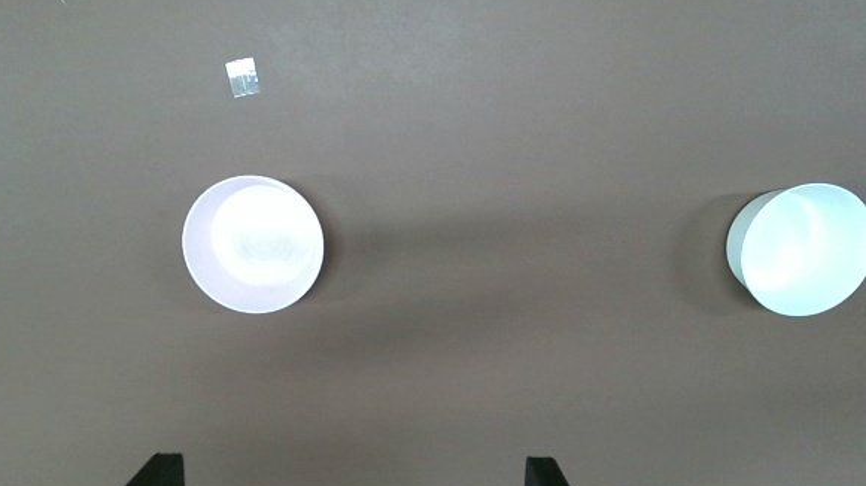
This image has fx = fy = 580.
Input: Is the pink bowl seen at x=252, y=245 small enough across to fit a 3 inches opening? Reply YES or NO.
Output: NO
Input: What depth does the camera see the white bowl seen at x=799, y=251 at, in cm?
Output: The white bowl seen at x=799, y=251 sits 53.0 centimetres from the camera.
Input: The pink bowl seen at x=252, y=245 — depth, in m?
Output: The z-distance from the camera to the pink bowl seen at x=252, y=245 is 0.526 metres.
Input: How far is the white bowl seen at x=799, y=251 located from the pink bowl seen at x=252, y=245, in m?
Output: The 3D distance between the white bowl seen at x=799, y=251 and the pink bowl seen at x=252, y=245 comes to 0.504 metres.
